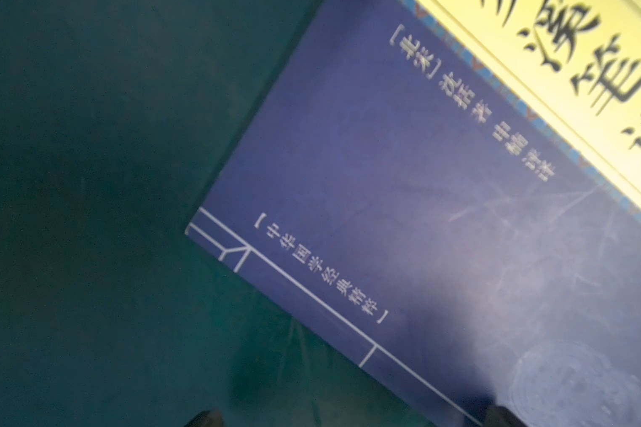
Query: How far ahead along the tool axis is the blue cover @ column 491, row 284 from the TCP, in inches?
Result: 0.5in
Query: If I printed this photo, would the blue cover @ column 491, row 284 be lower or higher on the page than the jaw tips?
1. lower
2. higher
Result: 2.
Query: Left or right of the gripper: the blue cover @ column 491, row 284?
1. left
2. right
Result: 2.
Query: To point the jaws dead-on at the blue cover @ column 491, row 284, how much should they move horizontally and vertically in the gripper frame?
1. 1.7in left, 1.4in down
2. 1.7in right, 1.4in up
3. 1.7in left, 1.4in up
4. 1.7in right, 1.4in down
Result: 2.
